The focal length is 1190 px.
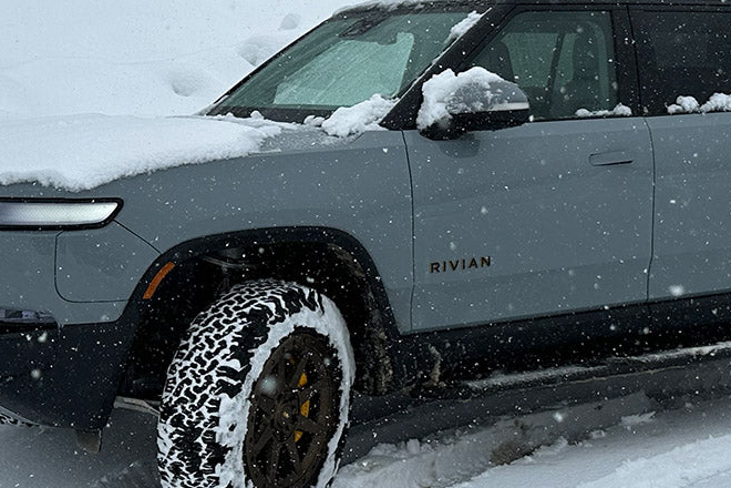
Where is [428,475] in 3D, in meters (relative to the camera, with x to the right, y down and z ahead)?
(0.24, 0.86, 4.48)

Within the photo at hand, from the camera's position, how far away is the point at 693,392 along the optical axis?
5.88 metres

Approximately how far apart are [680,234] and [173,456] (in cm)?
221

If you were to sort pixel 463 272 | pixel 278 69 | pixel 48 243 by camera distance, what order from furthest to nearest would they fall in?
pixel 278 69, pixel 463 272, pixel 48 243

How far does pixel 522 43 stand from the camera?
451cm

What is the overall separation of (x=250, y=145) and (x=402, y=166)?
0.55m

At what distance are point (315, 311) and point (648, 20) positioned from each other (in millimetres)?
1977

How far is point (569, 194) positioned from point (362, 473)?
127cm

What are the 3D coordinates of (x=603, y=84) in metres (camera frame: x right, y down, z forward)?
(0.95, -0.63, 4.67)

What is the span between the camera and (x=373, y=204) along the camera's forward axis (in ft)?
13.1

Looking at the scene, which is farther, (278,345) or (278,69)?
(278,69)

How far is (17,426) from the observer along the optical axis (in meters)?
4.92

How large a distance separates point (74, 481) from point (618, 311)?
6.98 ft

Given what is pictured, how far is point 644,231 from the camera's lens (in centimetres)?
461

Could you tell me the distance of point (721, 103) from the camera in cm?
494

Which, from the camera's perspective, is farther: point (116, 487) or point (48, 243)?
point (116, 487)

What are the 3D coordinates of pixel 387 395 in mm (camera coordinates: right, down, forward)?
(86, 585, 4659)

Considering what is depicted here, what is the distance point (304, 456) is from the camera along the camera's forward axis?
397 cm

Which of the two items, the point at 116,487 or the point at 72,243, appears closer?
the point at 72,243

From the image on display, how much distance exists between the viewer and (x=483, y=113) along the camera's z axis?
4.01 meters

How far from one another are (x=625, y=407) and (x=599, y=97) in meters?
1.62

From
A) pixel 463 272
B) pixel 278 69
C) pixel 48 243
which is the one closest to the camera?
pixel 48 243

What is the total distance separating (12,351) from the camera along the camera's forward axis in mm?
3593
